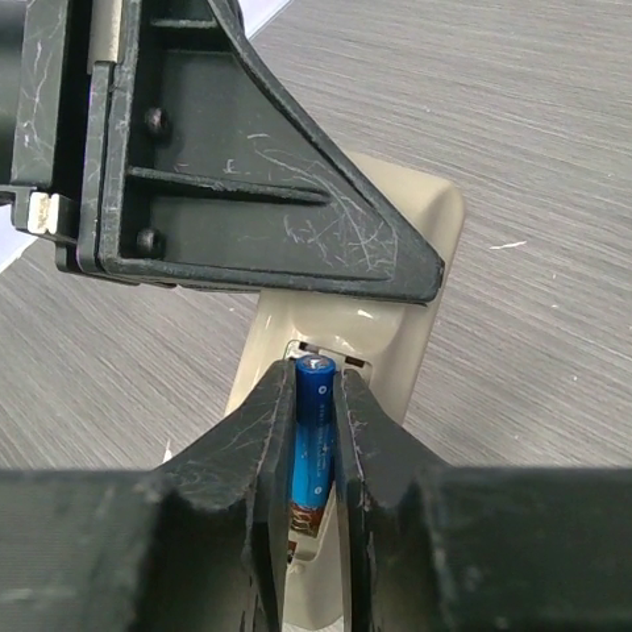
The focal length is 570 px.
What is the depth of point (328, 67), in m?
0.608
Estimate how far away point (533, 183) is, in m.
0.444
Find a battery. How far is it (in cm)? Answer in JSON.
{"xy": [312, 468], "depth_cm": 13.8}
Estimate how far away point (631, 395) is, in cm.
33.8
